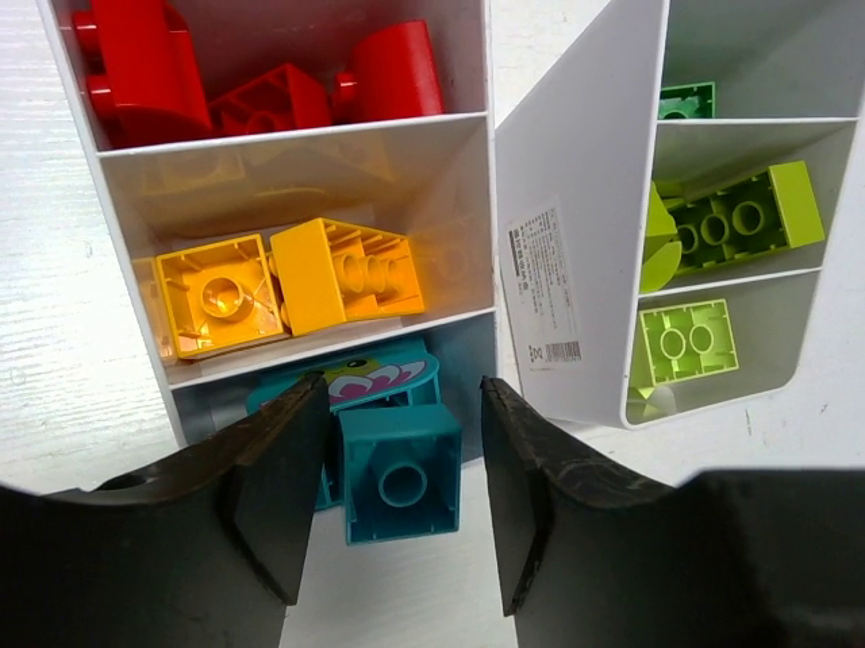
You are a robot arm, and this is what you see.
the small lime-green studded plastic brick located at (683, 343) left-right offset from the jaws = right 115 mm
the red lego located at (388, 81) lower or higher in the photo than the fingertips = higher
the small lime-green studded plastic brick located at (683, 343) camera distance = 224 mm
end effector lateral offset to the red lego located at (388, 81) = left 5 mm
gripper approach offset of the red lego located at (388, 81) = 67 mm
